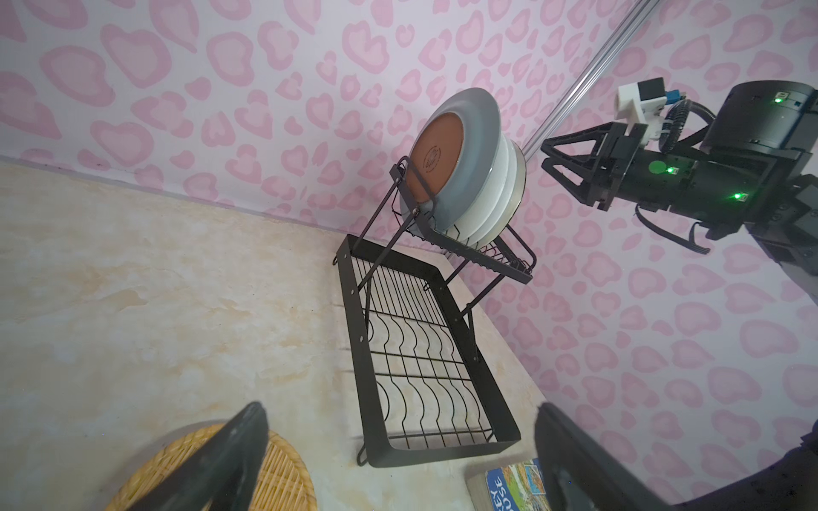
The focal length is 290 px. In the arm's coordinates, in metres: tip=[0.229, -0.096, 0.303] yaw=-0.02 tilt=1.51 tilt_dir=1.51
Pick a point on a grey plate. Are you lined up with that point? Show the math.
Grey plate: at (473, 103)
Going straight down, the gripper lands: below the picture
Gap right in the picture ≈ 0.066 m
Gap up in the picture ≈ 0.394 m
Picture right, in the arm's axes = (cos(yaw), sin(yaw)) = (cos(-0.02), sin(-0.02)) = (1.000, -0.020)
Picture up, in the arm's axes = (-sin(yaw), cos(yaw)) = (0.020, 1.000)
Move = gap right · picture right + gap up · picture up = 0.066 · (1.000, -0.020) + 0.394 · (0.020, 1.000) = (0.074, 0.393) m
Goal = tip + move = (0.229, -0.096) + (0.074, 0.393) = (0.303, 0.297) m
Length of the move = √(0.074² + 0.393²) = 0.400 m
Lined up (within 0.02 m)? 0.400 ≥ 0.02, so no
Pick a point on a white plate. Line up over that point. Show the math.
White plate: at (470, 222)
Going straight down, the gripper lands: below the picture
Gap right in the picture ≈ 0.141 m
Gap up in the picture ≈ 0.324 m
Picture right, in the arm's axes = (cos(yaw), sin(yaw)) = (cos(-0.02), sin(-0.02)) = (1.000, -0.020)
Picture up, in the arm's axes = (-sin(yaw), cos(yaw)) = (0.020, 1.000)
Move = gap right · picture right + gap up · picture up = 0.141 · (1.000, -0.020) + 0.324 · (0.020, 1.000) = (0.147, 0.321) m
Goal = tip + move = (0.229, -0.096) + (0.147, 0.321) = (0.376, 0.225) m
Length of the move = √(0.147² + 0.321²) = 0.353 m
Lined up before the move (within 0.02 m)? 0.353 ≥ 0.02, so no
